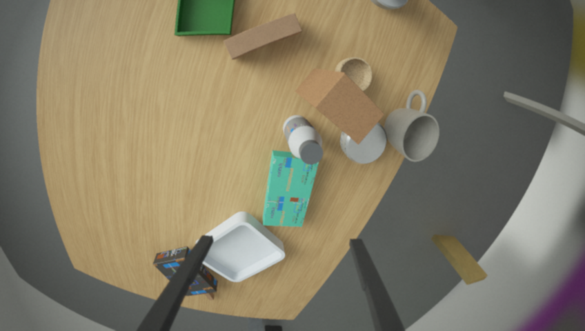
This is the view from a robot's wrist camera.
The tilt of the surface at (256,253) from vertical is 90 degrees.
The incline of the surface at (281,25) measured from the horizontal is 0 degrees.
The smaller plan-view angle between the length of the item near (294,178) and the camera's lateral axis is 80 degrees.
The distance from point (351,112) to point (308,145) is 6.9 cm.
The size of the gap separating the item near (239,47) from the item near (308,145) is 12.6 cm.
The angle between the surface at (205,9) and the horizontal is 0 degrees.
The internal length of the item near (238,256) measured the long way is 15.5 cm.
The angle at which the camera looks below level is 62 degrees.
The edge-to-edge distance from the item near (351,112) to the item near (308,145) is 2.4 cm.
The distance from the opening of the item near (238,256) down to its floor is 2.6 cm.
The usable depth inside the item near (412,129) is 7.2 cm.
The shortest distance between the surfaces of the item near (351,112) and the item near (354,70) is 0.5 cm.
